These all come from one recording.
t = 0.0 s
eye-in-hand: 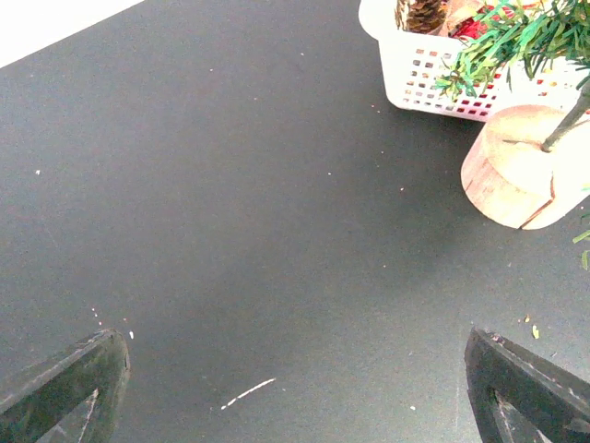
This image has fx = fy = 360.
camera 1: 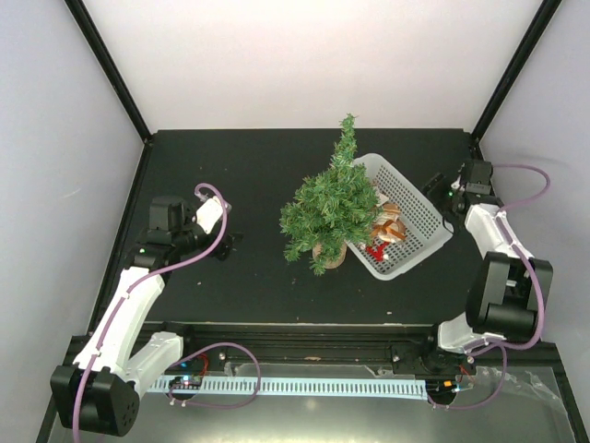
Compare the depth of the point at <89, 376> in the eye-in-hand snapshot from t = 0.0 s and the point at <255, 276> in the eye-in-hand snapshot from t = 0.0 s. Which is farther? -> The point at <255, 276> in the eye-in-hand snapshot from t = 0.0 s
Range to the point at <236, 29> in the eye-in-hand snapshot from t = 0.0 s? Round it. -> 45 cm
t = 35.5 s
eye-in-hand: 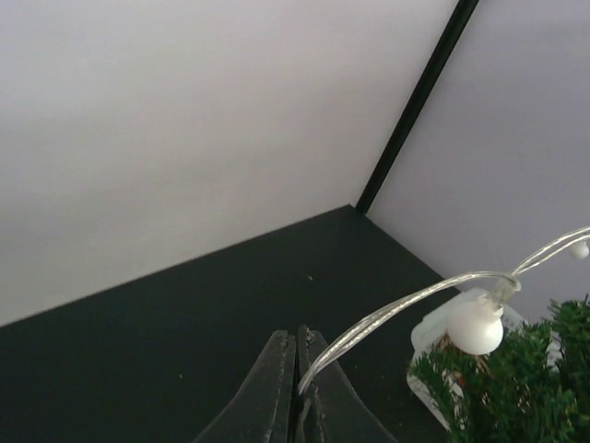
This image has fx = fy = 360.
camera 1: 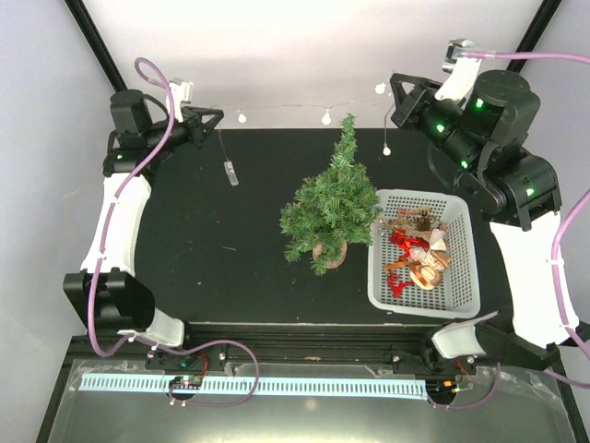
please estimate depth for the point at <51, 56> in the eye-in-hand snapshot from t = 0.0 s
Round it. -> 44 cm
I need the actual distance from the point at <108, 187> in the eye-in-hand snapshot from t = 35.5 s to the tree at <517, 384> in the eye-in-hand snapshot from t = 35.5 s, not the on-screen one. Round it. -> 47 cm
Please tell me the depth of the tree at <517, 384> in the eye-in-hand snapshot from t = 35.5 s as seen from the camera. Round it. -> 29 cm
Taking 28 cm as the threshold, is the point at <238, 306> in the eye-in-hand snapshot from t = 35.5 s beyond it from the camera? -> Yes
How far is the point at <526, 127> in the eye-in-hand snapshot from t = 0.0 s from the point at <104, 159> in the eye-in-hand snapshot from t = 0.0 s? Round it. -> 39 cm
